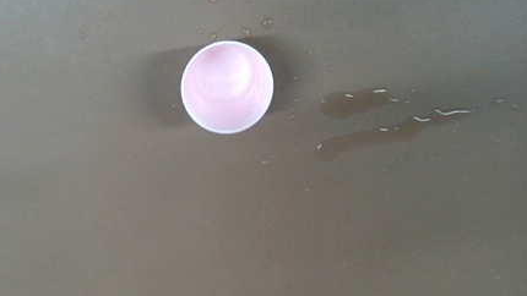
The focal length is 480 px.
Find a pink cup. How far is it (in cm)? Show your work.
Position in the image: (227, 86)
Opposite edges: (193, 120), (259, 54)
Size in the image = sqrt((259 - 193)**2 + (120 - 54)**2) = 93 px
Actual size ~ 8.5 cm
Depth = focal length * actual size / size in the image = 480 * 8.5 / 93 = 43.9 cm
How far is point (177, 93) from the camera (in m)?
0.478
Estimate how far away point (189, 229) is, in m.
0.539
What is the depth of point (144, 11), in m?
0.448
